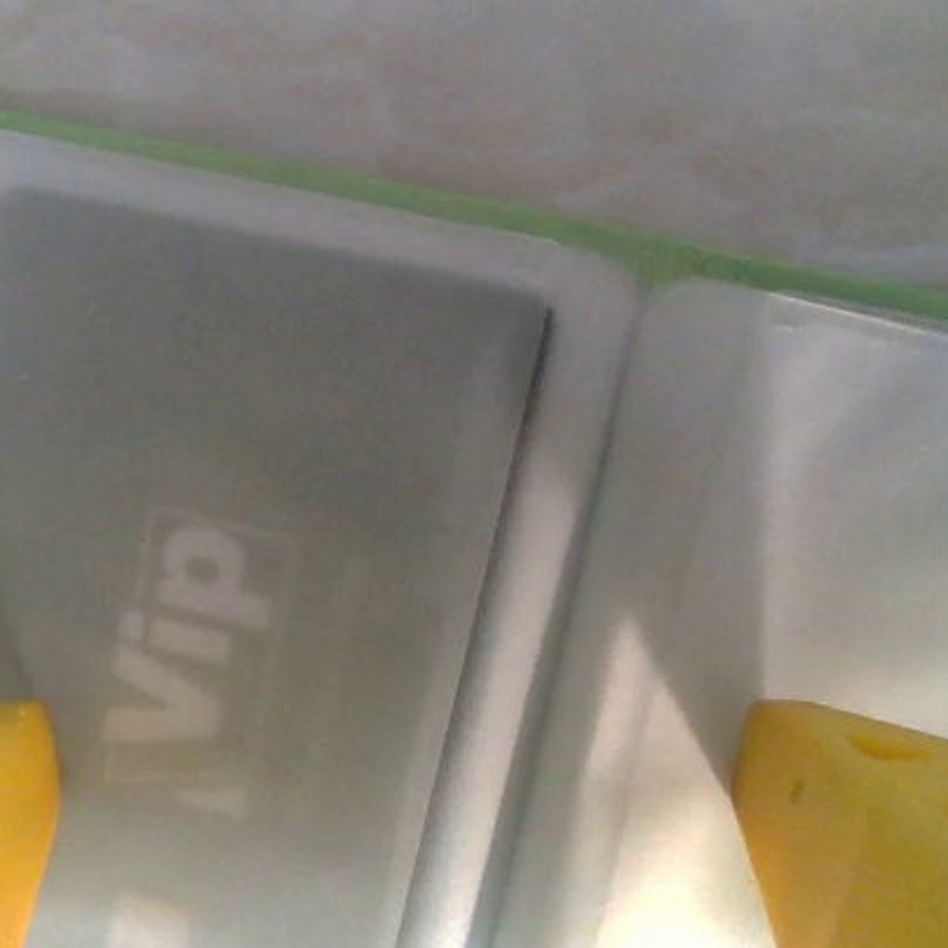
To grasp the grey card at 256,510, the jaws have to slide left.
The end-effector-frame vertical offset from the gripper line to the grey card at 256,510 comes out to 2 cm up.
